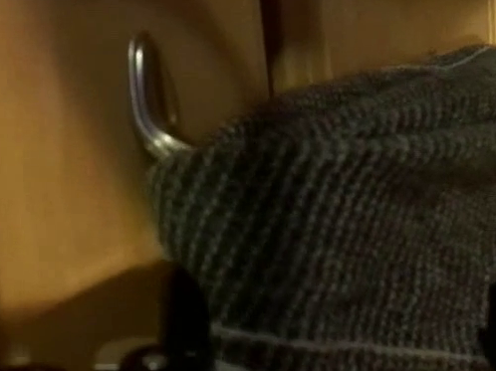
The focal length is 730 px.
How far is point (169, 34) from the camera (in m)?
0.171
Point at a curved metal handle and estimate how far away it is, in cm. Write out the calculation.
Position in the image: (154, 115)
Endpoints: (130, 41), (168, 155)
Size in pixels = √((168 - 130)² + (155 - 41)²) = 120 px
Physical size ≈ 2.6 cm
Distance = focal length × physical size / size in pixels = 730 × 2.6 / 120 = 15.8 cm
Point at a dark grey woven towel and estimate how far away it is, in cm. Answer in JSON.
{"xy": [441, 172], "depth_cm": 18.7}
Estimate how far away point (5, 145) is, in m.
0.129
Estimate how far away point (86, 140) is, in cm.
14.7
